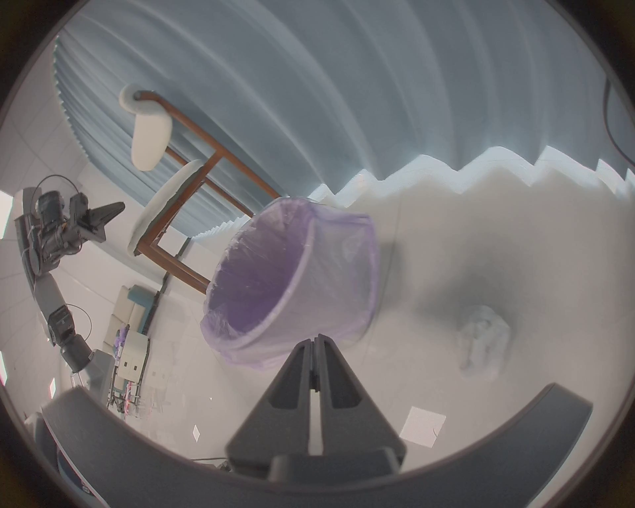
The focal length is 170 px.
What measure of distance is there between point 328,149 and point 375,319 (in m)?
0.48

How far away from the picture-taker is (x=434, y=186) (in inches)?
14.83

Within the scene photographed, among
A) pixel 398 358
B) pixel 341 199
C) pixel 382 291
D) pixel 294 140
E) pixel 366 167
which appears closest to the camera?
pixel 398 358

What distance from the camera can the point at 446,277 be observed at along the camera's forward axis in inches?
10.55

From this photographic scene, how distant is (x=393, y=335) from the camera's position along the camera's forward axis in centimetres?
27.7

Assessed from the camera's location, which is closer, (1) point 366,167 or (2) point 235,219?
(1) point 366,167

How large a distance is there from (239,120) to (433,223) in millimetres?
657

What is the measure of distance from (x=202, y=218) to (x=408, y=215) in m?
1.82

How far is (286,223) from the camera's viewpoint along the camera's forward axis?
0.27 m

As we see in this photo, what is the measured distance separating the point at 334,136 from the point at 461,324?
55.6 cm

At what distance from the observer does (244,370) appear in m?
0.44

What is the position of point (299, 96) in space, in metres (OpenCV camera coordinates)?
(-0.046, -0.423, 0.355)

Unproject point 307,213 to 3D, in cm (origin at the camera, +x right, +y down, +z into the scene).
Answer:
(-1.1, -5.0, 20.3)

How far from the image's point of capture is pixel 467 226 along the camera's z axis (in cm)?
28.1

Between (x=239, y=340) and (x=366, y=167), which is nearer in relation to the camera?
(x=239, y=340)

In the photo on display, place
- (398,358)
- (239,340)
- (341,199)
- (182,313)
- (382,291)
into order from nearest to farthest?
1. (239,340)
2. (398,358)
3. (382,291)
4. (341,199)
5. (182,313)

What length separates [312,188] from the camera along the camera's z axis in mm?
684

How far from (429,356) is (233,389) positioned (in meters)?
0.55

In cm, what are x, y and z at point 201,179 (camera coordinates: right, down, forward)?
(-39.0, -25.4, 48.7)

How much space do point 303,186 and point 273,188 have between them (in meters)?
0.12

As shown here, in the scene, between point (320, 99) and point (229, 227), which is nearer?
point (320, 99)

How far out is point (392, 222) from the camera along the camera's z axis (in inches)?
16.08

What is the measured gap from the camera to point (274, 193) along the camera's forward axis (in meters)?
0.61
